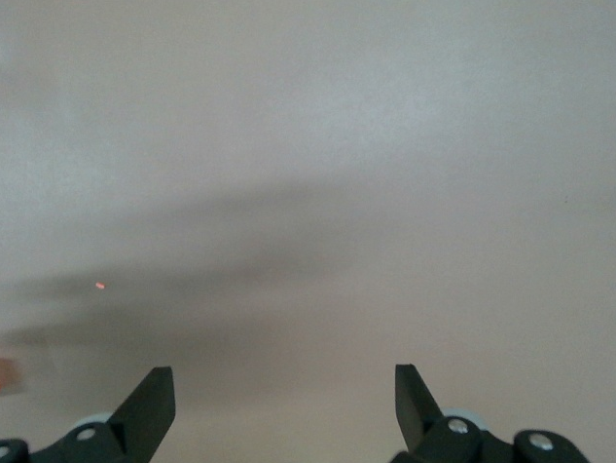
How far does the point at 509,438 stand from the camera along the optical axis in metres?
0.618

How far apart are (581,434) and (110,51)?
3.044 ft

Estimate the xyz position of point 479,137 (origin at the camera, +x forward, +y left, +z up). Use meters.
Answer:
(0.512, -0.234, 0.128)

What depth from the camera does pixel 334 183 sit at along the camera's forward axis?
538 mm

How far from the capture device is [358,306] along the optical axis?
1.902 ft

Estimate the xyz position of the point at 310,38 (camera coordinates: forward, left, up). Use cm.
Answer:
(49.5, -0.4, 25.4)

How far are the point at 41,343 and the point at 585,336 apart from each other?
87.6cm

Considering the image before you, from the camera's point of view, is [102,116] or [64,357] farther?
[64,357]

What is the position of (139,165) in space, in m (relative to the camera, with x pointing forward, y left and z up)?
(0.548, 0.245, 0.096)

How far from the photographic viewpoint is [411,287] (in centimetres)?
56.8

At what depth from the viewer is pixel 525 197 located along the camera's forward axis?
52.7 cm

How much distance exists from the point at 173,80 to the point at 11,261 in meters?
0.392

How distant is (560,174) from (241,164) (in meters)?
0.445

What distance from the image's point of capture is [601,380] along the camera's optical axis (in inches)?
23.04

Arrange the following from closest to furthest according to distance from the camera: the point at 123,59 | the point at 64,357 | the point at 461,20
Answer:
the point at 461,20 < the point at 123,59 < the point at 64,357

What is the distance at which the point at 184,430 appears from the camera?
65.2 cm

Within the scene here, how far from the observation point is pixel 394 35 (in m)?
0.489

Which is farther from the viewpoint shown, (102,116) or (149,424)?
(102,116)

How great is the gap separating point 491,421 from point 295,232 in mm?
452

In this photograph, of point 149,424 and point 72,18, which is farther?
point 72,18

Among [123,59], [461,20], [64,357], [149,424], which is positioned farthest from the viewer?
[64,357]

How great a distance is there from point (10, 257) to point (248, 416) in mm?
463

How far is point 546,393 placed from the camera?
59.5 centimetres
